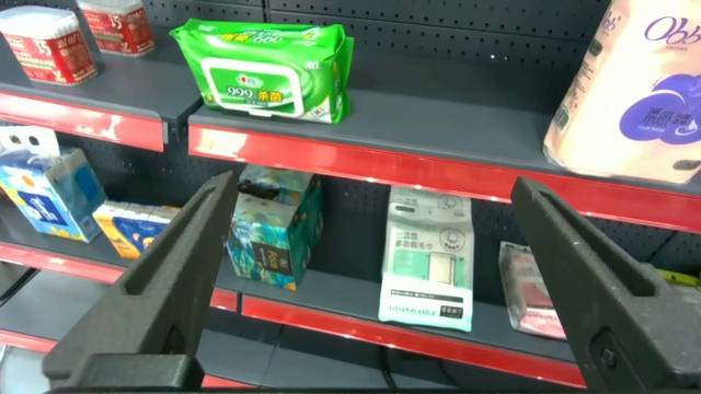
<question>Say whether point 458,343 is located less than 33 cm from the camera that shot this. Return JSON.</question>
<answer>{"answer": false}</answer>
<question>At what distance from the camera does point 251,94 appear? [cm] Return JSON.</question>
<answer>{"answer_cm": 40.7}</answer>
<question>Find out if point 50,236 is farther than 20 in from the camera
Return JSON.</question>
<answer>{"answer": true}</answer>
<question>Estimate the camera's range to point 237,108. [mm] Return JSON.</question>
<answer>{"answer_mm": 430}</answer>
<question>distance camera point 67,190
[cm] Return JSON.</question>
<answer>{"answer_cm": 66.2}</answer>
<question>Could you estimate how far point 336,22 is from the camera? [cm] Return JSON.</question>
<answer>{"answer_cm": 59.4}</answer>
